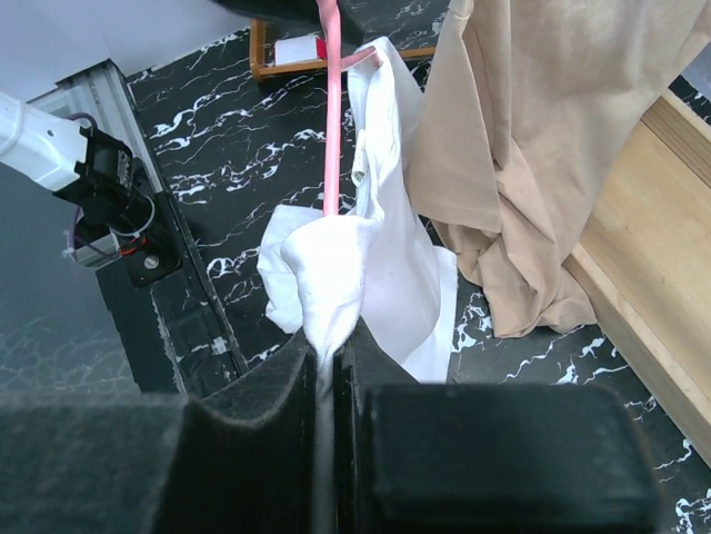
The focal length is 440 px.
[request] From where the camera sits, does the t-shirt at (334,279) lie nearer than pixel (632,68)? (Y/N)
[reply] Y.
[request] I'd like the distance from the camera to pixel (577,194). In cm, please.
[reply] About 46 centimetres.
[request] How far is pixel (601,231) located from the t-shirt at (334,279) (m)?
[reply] About 0.51 metres.
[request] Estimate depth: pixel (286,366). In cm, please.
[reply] About 9 centimetres.
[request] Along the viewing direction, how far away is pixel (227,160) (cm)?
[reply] About 63 centimetres.
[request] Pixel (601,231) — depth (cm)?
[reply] About 53 centimetres.
